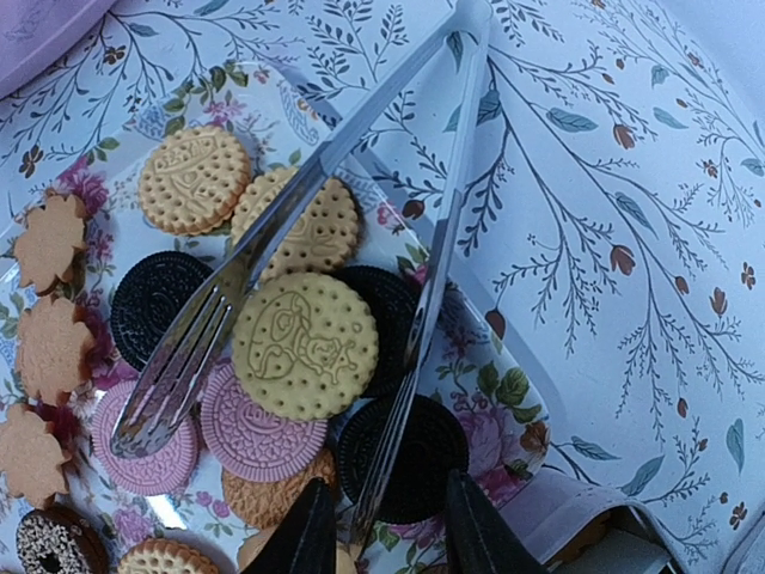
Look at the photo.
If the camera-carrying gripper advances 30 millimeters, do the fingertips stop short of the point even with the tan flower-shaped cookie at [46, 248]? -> Yes.
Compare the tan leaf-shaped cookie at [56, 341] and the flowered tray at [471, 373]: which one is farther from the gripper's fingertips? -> The tan leaf-shaped cookie.
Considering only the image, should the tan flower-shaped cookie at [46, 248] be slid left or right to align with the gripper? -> Right.
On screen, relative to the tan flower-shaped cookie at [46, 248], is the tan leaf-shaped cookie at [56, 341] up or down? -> Down.
